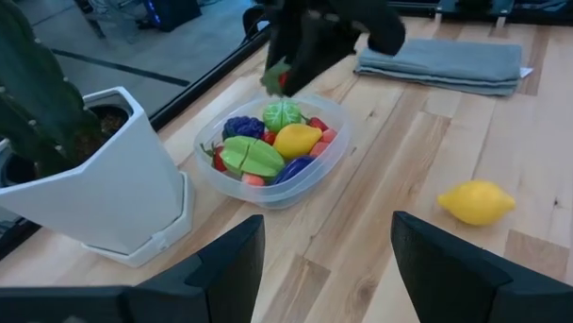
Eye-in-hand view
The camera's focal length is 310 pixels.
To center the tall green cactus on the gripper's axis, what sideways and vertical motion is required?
206 mm left, 12 mm up
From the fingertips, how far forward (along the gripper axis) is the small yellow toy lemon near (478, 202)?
159 mm
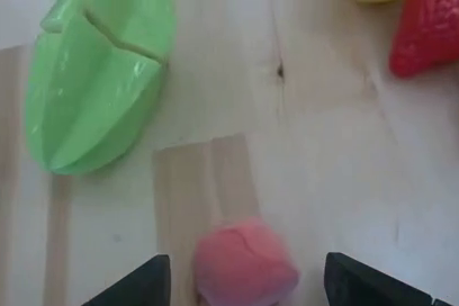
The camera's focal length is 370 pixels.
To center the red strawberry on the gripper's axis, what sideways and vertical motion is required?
66 mm right, 68 mm up
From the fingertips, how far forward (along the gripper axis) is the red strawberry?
37 mm
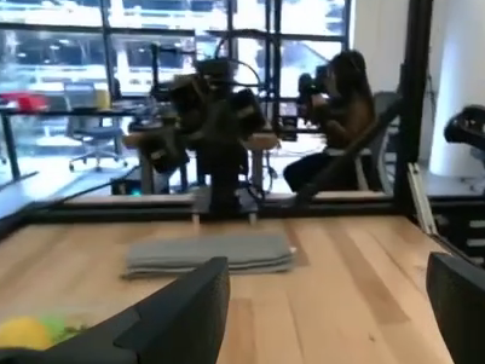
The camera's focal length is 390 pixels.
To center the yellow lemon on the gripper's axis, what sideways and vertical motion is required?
216 mm left, 138 mm down
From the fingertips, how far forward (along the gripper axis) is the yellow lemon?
147 mm
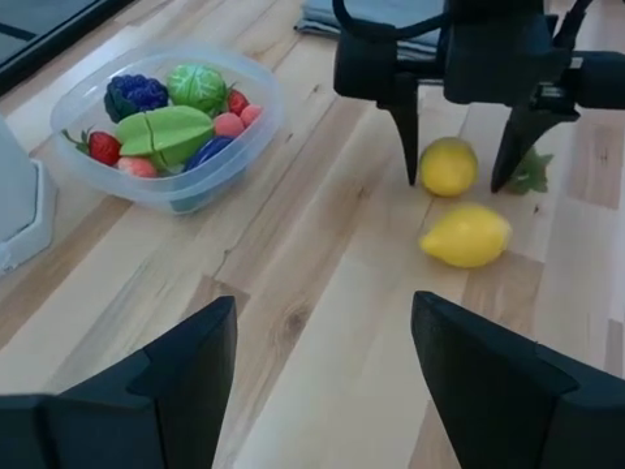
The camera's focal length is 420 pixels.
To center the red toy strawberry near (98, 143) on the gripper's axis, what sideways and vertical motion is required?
164 mm left, 11 mm up
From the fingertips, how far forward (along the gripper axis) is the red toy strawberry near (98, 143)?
255 mm
